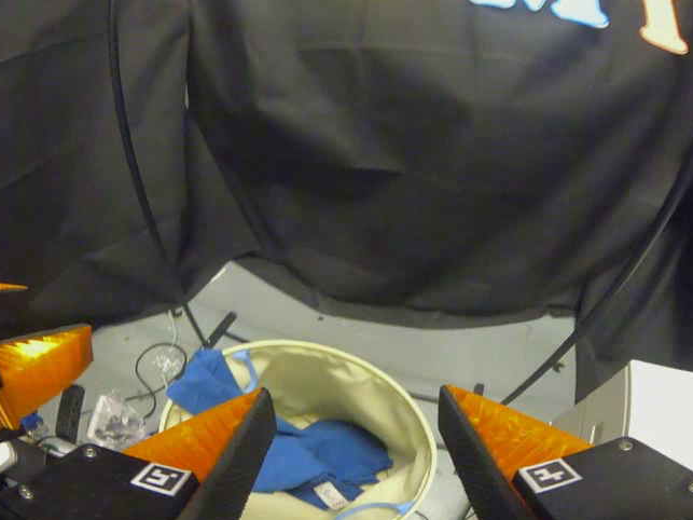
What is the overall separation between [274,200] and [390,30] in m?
0.652

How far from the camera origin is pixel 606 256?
0.871 metres

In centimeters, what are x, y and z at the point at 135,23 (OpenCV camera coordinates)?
(-59.6, -72.3, 59.1)

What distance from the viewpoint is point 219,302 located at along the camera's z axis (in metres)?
1.289

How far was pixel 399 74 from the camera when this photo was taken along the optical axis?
2.375ft

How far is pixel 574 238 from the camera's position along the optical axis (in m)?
0.883

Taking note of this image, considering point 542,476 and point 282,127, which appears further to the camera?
point 282,127

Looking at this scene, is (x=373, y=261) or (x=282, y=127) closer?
(x=282, y=127)

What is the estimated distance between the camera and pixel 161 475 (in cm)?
7.0

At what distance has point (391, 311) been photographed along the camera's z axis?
48.26 inches

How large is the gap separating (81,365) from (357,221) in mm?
867

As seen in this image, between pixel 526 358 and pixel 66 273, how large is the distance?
159.4 centimetres

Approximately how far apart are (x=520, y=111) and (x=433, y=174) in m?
0.300

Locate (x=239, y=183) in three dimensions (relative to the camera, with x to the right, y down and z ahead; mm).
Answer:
(-339, -268, 1029)

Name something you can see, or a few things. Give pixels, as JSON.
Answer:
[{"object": "garment", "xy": [310, 457]}, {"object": "hamper", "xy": [407, 449]}]

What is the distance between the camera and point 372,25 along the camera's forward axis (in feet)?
2.156

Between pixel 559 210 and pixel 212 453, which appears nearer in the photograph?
pixel 212 453

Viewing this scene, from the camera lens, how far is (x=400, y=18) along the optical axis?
24.76 inches
